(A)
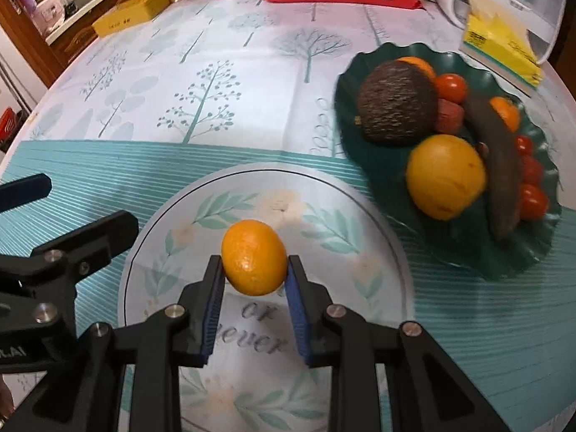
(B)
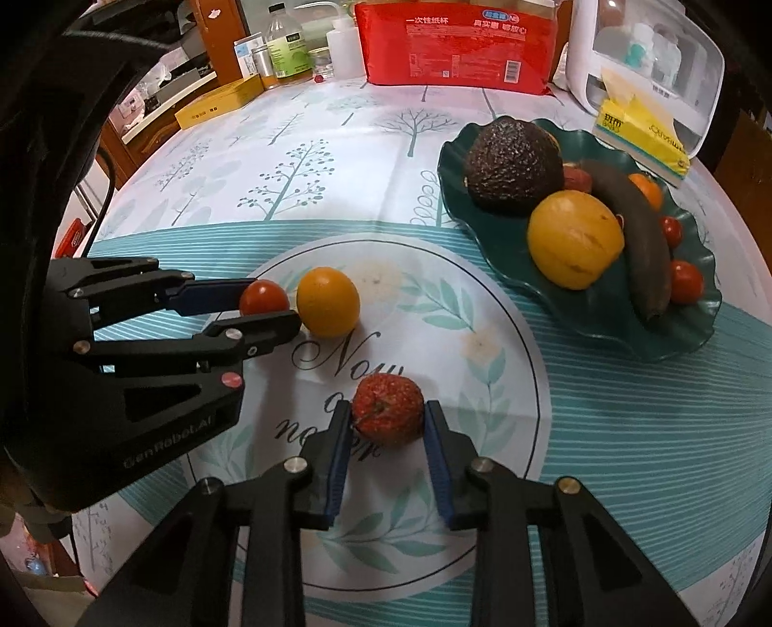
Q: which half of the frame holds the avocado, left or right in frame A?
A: right
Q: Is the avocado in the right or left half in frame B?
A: right
